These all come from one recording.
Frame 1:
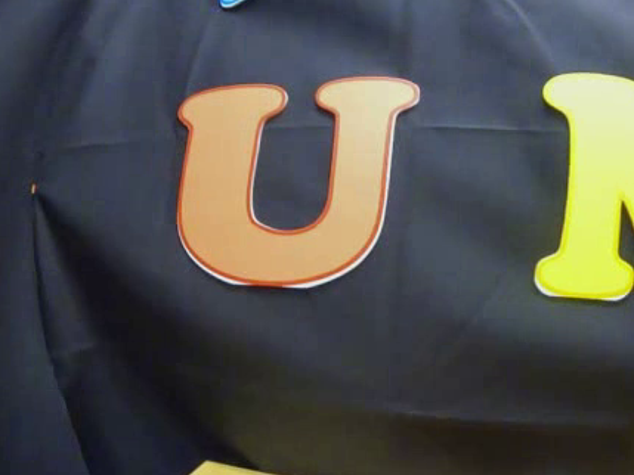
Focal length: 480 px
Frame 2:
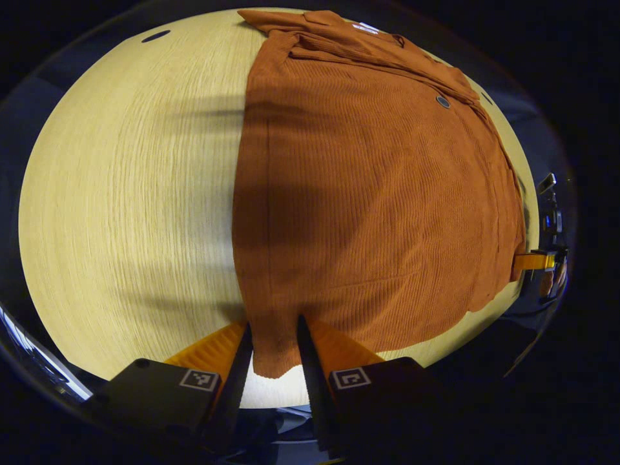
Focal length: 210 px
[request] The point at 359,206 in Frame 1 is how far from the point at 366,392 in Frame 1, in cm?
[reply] Looks like 24.7 cm.
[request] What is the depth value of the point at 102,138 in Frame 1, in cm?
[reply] Roughly 58.0 cm.
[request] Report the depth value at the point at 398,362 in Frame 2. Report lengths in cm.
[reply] Roughly 6.4 cm.
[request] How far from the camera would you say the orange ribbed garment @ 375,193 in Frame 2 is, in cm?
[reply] Its depth is about 14.0 cm.
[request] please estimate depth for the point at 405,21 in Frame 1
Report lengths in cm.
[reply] Somewhere near 44.7 cm.
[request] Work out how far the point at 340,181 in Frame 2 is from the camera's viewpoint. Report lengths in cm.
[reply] Roughly 13.4 cm.
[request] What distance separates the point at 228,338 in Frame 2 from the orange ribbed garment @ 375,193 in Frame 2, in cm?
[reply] Somewhere around 14.2 cm.
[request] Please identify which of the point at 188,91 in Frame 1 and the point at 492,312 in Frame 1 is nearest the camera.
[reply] The point at 492,312 in Frame 1 sits closer.
